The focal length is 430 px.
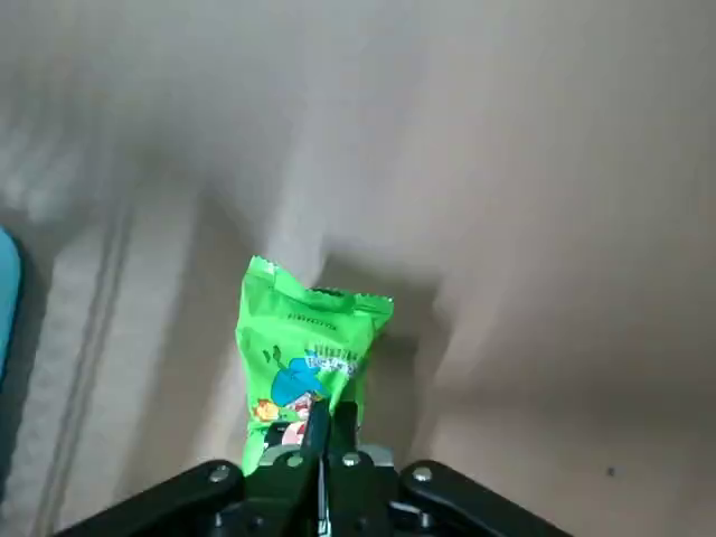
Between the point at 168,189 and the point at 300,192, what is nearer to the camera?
the point at 300,192

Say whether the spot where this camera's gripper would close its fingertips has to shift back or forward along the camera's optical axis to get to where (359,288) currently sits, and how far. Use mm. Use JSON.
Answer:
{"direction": "forward", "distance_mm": 20}

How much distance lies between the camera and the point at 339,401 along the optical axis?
0.14 m

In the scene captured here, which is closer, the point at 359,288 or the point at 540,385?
the point at 540,385

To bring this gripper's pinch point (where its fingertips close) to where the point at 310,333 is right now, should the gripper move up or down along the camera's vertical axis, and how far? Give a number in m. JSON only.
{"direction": "up", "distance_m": 0.034}

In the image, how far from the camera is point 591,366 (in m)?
0.15

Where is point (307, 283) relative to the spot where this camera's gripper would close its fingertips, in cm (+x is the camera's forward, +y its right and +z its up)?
(2.9, -1.4, 4.9)

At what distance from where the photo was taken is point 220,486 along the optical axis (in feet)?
0.32

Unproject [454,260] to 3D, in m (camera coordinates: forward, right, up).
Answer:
(0.161, 0.035, 0.004)

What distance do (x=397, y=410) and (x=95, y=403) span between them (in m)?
0.18

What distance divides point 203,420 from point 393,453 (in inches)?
3.87

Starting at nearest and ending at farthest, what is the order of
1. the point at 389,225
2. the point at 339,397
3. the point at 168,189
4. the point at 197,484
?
the point at 197,484
the point at 339,397
the point at 389,225
the point at 168,189

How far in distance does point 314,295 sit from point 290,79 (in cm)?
9.3

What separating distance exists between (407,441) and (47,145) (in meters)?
0.24

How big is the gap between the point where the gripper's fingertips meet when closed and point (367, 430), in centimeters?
3.1

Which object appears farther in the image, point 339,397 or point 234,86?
point 234,86

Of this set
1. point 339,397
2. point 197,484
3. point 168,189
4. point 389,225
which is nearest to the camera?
point 197,484

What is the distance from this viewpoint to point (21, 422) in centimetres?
26.8

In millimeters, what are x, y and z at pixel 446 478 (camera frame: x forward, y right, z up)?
(100, 20, -48)

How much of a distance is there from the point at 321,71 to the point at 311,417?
13.1 cm

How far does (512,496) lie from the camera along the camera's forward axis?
0.16m

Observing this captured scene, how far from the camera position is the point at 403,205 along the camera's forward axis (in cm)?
16.6

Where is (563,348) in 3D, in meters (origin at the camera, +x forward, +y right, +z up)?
(0.151, 0.071, -0.027)

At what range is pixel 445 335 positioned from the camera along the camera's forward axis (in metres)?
0.17

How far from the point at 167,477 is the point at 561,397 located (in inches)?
7.85

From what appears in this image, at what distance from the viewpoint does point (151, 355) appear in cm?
22.2

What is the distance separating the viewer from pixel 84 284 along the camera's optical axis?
234 millimetres
